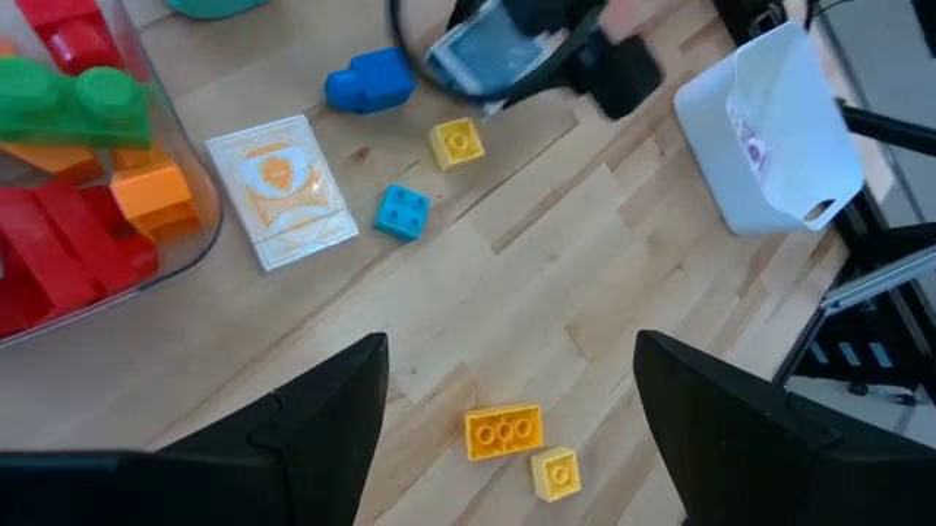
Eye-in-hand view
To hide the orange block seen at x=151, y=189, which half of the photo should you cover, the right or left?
Left
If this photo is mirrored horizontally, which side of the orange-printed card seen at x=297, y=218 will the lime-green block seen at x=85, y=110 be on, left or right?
Right
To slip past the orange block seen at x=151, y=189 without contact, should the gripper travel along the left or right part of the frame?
Right
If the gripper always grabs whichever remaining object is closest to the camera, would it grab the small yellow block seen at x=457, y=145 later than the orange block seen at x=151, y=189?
Yes
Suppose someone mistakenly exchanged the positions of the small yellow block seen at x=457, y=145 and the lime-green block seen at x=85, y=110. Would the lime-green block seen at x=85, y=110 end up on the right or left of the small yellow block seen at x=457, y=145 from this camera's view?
Right
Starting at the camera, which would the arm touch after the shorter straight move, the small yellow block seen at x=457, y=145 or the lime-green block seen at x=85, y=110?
The lime-green block
